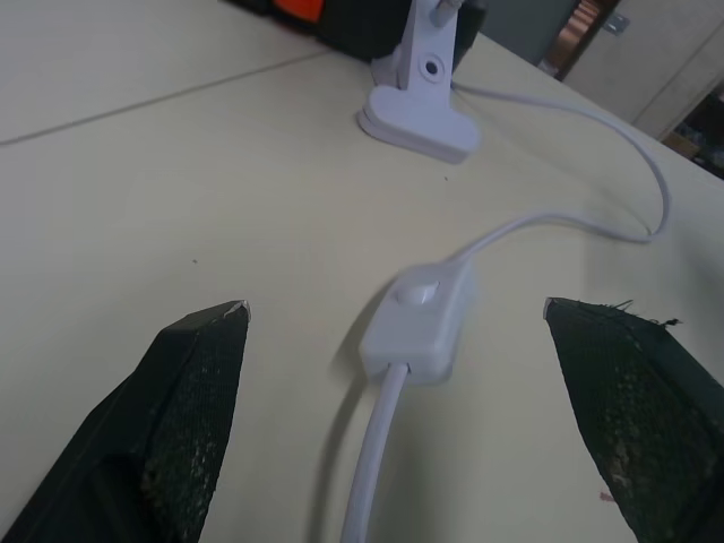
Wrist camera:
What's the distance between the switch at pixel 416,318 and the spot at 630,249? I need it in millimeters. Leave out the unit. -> 214
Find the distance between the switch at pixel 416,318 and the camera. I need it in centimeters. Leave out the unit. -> 13.4
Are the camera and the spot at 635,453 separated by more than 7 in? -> No.
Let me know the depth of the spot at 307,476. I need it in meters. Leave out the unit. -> 0.114
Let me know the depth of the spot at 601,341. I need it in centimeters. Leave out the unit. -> 8.1
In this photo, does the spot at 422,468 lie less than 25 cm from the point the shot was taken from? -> Yes.
